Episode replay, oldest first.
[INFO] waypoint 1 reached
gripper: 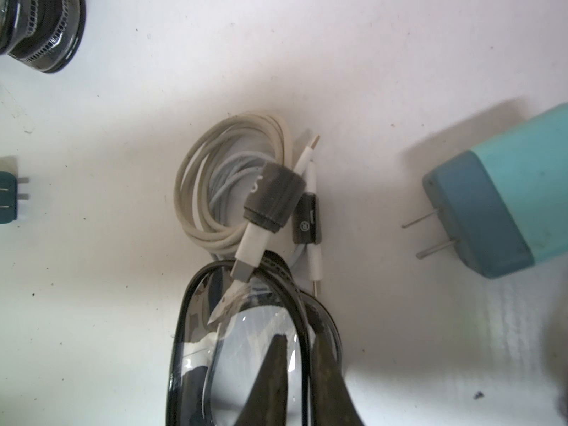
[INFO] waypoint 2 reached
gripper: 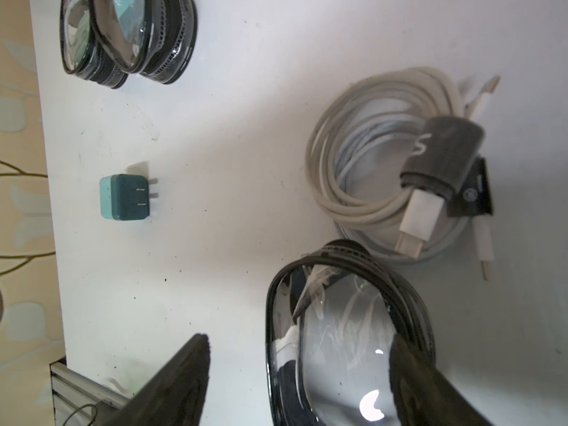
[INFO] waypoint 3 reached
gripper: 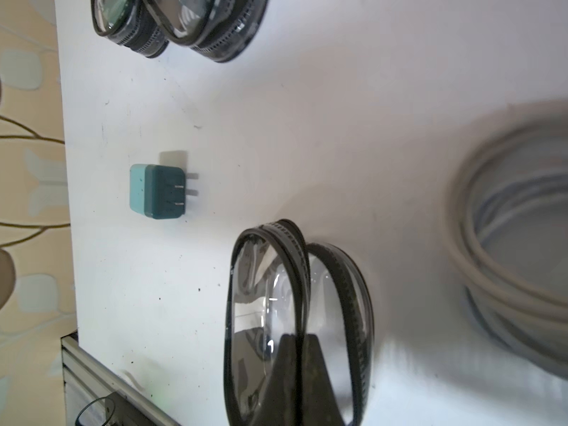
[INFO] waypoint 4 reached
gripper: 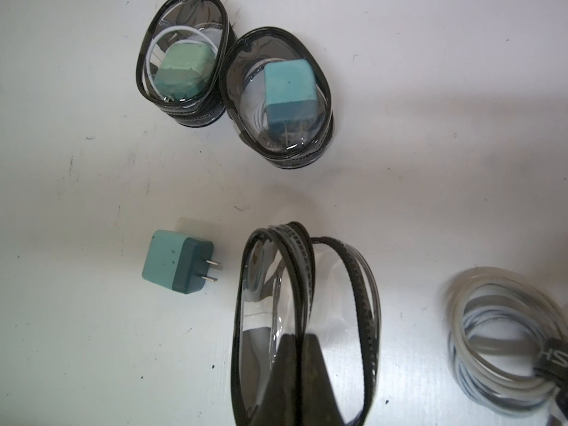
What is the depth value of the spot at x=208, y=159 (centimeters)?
22.8 cm.
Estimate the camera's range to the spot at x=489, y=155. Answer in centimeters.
17.4 cm.
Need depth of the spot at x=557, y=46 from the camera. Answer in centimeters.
17.2 cm.
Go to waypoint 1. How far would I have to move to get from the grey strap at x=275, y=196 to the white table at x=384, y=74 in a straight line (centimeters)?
7.3 cm.
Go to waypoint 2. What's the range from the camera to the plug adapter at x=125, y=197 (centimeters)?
23.1 cm.
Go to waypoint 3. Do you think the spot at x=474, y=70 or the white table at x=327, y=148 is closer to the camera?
The spot at x=474, y=70.
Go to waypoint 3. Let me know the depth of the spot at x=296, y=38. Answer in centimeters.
13.6 cm.
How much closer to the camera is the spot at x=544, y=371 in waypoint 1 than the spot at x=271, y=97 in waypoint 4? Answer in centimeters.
9.7 cm.
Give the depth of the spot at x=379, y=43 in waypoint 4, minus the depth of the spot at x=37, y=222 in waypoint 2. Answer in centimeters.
-25.6 cm.
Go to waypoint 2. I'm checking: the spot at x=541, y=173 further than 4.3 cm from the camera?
Yes.
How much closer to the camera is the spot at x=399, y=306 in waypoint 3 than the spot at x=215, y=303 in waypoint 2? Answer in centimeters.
8.3 cm.
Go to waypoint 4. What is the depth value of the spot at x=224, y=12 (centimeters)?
19.8 cm.
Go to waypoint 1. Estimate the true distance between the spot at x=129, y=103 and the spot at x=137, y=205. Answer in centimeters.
6.4 cm.
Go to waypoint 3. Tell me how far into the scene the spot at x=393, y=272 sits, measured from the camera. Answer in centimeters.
11.1 cm.
